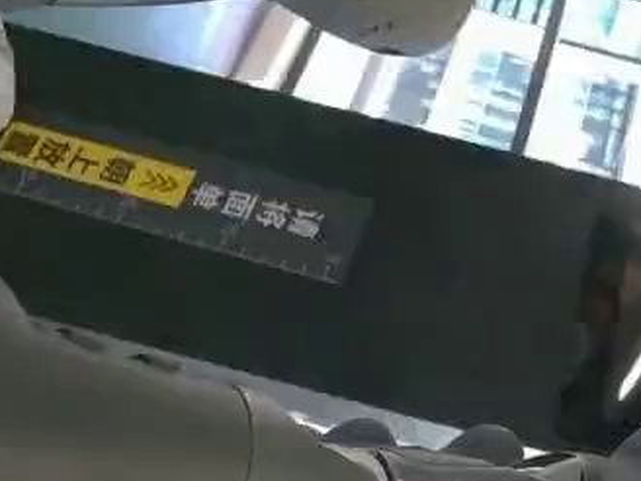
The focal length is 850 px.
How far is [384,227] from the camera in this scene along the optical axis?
0.407 metres

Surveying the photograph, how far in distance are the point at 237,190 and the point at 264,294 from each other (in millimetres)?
56

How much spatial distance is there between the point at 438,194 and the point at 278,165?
0.080 m

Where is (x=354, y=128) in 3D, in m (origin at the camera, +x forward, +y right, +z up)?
(0.435, 0.019, 0.057)

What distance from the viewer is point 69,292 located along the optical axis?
0.405 metres

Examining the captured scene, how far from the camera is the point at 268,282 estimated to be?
0.398 m

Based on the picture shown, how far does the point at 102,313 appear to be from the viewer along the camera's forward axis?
1.311 ft

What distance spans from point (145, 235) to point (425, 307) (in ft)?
0.438

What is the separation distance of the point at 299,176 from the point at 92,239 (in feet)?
0.323

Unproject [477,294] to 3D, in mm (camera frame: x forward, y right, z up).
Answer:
(388, 73, -25)

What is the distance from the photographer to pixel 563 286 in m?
0.386

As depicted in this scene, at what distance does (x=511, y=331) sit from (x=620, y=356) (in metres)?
0.052

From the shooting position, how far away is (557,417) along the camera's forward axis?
0.358 meters

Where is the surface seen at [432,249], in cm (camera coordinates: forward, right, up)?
(40.0, 5.4, -0.4)

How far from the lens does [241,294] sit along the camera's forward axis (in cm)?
39.6

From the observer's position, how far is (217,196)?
1.378ft

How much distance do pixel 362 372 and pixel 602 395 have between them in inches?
4.24

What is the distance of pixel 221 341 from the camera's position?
388mm
